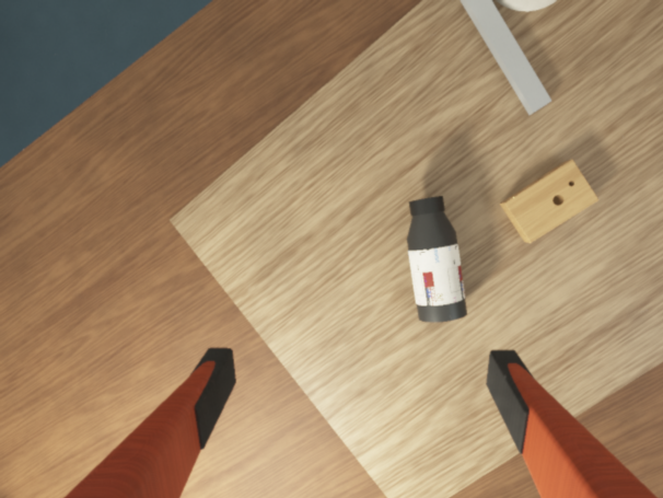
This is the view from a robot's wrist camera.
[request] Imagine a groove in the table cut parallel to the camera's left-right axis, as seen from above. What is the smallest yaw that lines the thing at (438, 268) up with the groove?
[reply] about 80 deg
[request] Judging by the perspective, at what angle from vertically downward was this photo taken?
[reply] about 10 deg
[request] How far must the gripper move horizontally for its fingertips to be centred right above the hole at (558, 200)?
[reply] about 0.170 m
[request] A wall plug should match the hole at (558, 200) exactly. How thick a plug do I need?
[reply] about 0.009 m
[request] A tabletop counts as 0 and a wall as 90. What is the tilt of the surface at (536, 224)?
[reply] about 0 deg
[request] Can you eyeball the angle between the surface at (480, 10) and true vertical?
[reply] about 89 deg
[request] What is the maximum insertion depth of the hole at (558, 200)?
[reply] about 0.010 m
